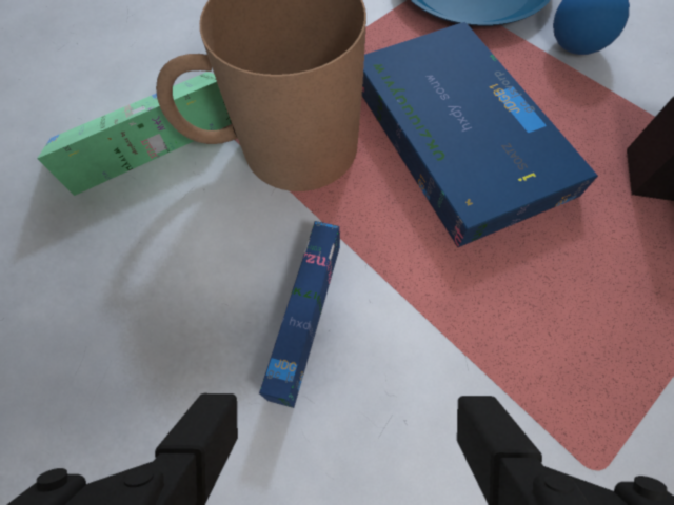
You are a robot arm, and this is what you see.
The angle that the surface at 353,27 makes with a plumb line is 1 degree.
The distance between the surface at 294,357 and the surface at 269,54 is 22 cm.
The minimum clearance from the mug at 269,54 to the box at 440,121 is 2 cm.
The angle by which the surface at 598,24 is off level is 64 degrees.
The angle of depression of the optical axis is 64 degrees.
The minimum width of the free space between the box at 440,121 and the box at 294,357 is 8 cm.
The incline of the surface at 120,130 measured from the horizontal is 89 degrees.
